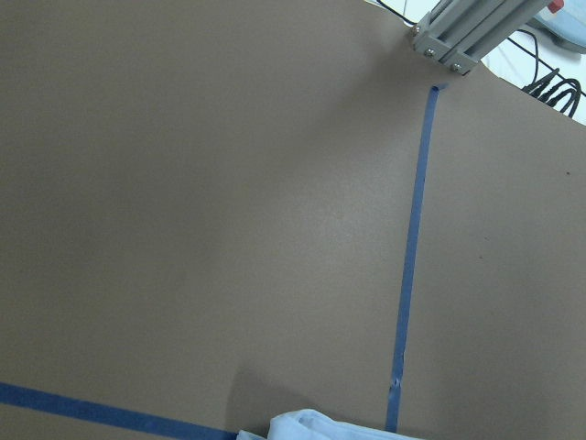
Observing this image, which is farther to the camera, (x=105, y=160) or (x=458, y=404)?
(x=458, y=404)

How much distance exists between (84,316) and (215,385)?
0.09m

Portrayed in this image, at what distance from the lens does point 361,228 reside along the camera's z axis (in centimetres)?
34.7

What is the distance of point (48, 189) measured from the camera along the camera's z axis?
0.883 feet

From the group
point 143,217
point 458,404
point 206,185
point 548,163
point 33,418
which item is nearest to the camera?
point 33,418

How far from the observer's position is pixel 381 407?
1.017 ft

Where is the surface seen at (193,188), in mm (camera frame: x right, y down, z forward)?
(-71, -24, 304)

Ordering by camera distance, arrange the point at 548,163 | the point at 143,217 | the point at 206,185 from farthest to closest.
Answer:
the point at 548,163 > the point at 206,185 > the point at 143,217

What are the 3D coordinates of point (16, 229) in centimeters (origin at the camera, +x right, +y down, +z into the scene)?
(-16.8, 0.4, 25.6)

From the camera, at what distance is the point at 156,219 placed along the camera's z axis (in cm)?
28.8

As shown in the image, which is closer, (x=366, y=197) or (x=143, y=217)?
(x=143, y=217)

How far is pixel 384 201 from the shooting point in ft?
1.19

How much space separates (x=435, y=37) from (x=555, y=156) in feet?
0.63

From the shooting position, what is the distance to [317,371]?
0.984ft

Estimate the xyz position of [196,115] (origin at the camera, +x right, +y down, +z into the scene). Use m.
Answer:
(-0.073, -0.081, 0.321)

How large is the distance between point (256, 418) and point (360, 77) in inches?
11.69

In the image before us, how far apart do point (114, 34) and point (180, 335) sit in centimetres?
22.4

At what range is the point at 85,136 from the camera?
0.941 feet

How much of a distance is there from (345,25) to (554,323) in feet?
1.12

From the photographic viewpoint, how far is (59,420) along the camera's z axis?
23.7 cm

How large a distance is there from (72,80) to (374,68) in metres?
0.26

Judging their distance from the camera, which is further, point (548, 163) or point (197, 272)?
point (548, 163)

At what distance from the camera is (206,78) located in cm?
33.3
